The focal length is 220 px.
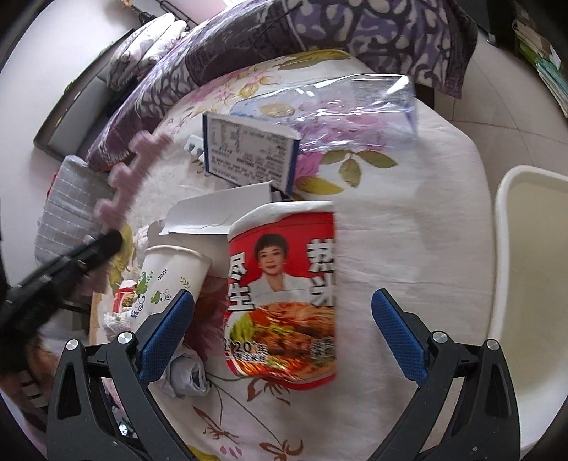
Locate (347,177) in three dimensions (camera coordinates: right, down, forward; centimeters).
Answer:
(4.6, -4.0, 15.3)

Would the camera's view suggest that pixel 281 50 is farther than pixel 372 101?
Yes

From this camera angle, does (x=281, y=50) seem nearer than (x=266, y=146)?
No

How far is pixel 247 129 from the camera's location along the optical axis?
13.8 cm

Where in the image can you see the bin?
(511, 255)

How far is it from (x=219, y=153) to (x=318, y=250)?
0.401ft

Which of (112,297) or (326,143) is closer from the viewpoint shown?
(326,143)

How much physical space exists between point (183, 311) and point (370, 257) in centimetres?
11.1

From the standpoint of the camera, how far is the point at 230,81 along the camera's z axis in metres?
0.307

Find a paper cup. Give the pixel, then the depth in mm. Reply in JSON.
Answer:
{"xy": [170, 273], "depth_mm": 144}

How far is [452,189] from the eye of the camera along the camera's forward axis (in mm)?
112

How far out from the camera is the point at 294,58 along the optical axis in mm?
256

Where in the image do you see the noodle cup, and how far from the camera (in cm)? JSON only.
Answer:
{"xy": [284, 294], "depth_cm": 9.0}

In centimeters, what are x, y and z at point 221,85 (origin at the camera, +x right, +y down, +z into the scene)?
(-11.4, -26.5, 31.9)

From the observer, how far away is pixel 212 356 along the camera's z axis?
0.512 feet

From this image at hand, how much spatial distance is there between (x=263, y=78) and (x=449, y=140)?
0.253 metres

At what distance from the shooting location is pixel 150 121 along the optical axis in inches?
20.91

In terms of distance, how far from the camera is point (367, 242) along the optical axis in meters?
0.132

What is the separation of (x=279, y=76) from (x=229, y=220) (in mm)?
229

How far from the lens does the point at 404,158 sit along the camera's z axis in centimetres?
13.6
